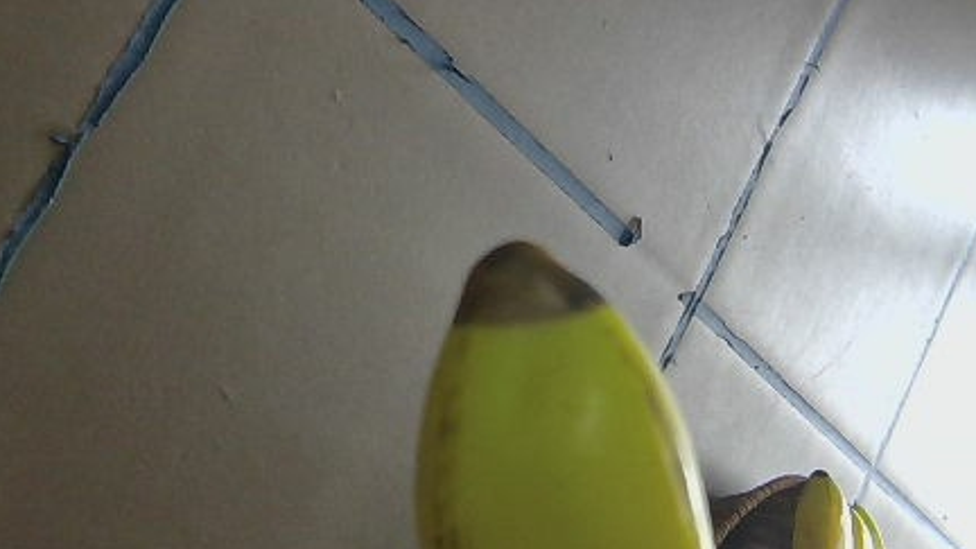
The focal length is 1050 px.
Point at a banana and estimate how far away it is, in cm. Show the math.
Position in the image: (565, 532)
Endpoints: (420, 519), (701, 492)
Size in the image = √((701 − 420)² + (519 − 492)²) = 282 px
Actual size ≈ 3.0 cm
Distance = focal length × actual size / size in the image = 1050 × 3.0 / 282 = 11.2 cm
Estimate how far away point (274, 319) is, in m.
0.425
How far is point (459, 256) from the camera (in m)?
0.493
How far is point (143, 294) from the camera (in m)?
0.380
